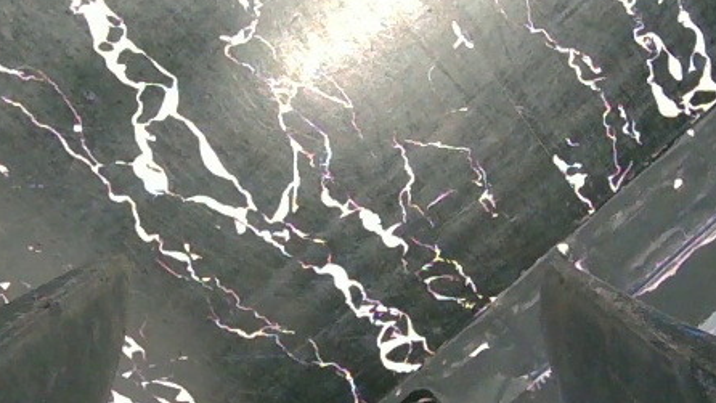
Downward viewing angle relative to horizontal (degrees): 64
